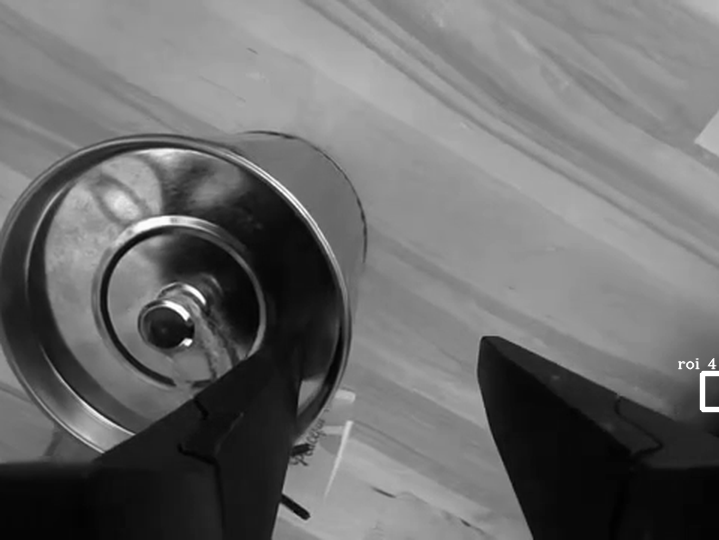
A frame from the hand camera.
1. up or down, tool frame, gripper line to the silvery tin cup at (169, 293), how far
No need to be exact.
Up 16 mm.
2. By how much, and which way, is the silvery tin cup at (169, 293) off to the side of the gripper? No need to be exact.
Left 48 mm.
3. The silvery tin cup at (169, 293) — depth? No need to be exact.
102 mm.
